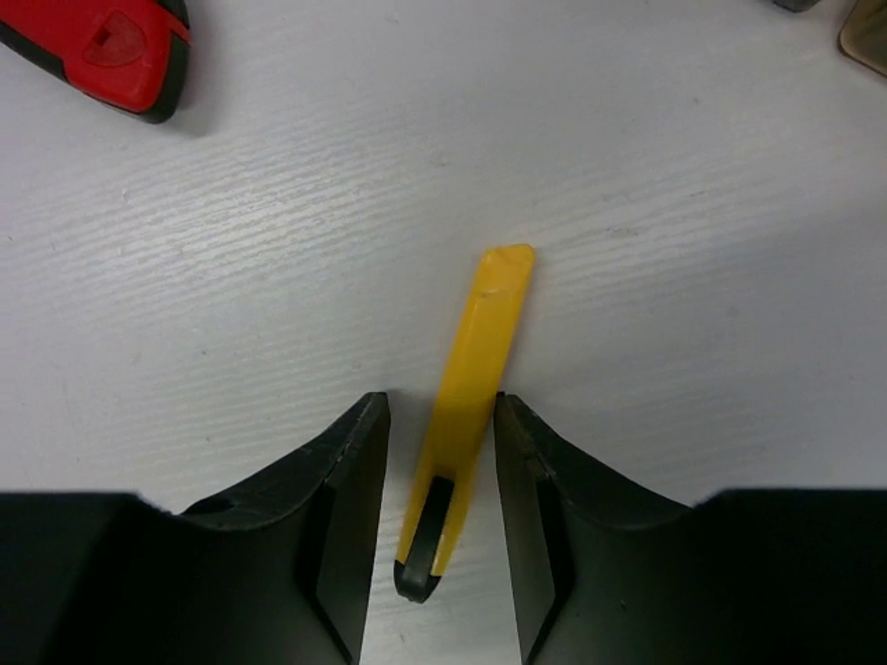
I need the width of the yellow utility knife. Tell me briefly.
Best guess: 1.5 centimetres.

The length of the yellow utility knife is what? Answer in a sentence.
I'd guess 9.7 centimetres.

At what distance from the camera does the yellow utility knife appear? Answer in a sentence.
It's roughly 14.2 centimetres from the lens.

